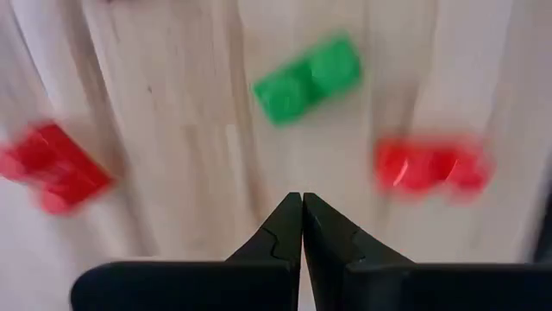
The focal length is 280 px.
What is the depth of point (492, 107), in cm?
18.9
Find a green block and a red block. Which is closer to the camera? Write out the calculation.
Green block: at (323, 73), depth ≈ 15.6 cm
Red block: at (47, 162), depth ≈ 19.1 cm
Compare the depths: 15.6 < 19.1
Closer to the camera: green block
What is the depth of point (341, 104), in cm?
19.1
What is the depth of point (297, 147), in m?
0.20
